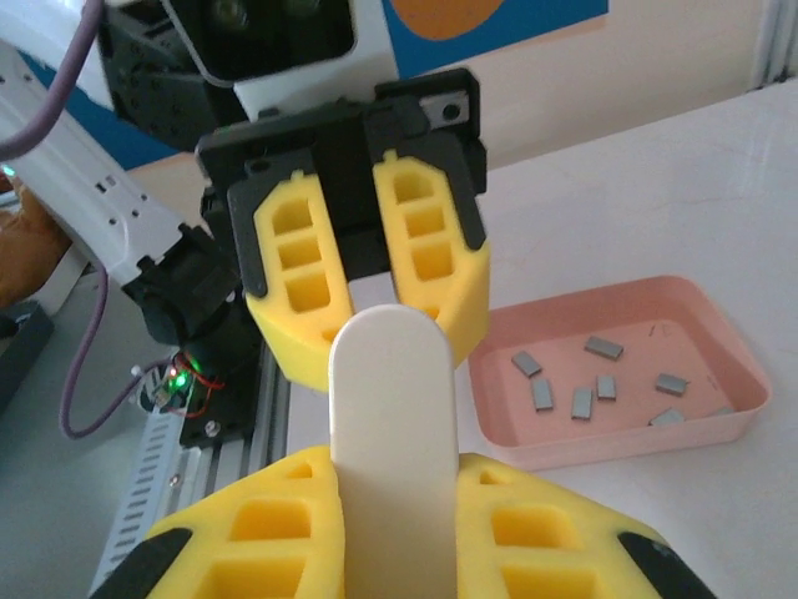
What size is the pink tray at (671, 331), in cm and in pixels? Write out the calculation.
Physical span ≈ 18.7 cm
Edge pixels: (473, 395), (746, 350)
Apparent span = √((746 − 473)² + (395 − 350)²) = 277 px
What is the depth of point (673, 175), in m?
0.551
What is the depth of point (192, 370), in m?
0.476
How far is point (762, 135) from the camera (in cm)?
56.2
